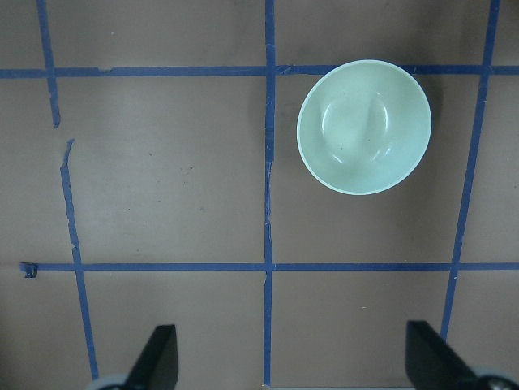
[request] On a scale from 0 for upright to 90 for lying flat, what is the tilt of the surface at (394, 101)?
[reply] ~30°
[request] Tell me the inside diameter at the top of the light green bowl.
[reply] ~126 millimetres
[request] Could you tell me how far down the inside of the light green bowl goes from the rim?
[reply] ~53 millimetres
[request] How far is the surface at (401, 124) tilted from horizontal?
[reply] ~62°
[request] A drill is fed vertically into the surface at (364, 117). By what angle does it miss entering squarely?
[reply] ~4°
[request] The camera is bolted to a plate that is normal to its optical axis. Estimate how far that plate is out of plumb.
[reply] ~73°
